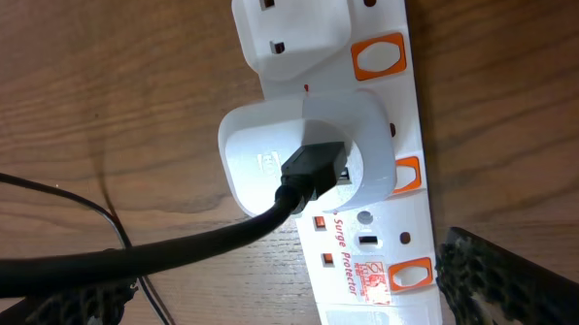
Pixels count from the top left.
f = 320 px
Prompt: Relative to where the hand is now, is the black plug left or right?
Response: Right.

